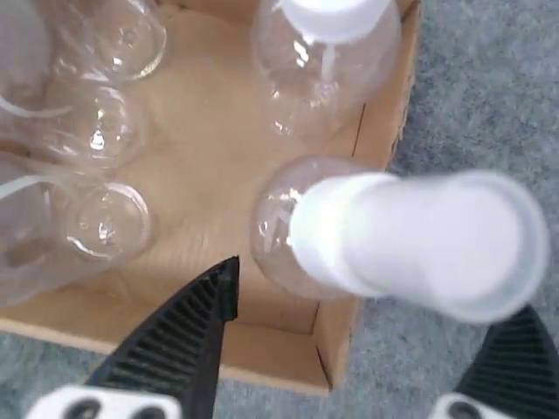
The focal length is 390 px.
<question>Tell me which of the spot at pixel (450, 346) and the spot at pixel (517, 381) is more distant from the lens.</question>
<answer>The spot at pixel (450, 346).</answer>
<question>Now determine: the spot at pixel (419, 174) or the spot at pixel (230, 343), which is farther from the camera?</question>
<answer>The spot at pixel (419, 174).</answer>
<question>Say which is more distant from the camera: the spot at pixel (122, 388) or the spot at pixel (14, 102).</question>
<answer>The spot at pixel (14, 102).</answer>
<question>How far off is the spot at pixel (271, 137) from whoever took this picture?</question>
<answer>Approx. 20 cm.</answer>
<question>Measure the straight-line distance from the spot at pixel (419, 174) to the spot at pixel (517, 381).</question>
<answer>Approx. 13 cm.</answer>
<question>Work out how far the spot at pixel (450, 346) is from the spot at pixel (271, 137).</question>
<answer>Approx. 14 cm.</answer>
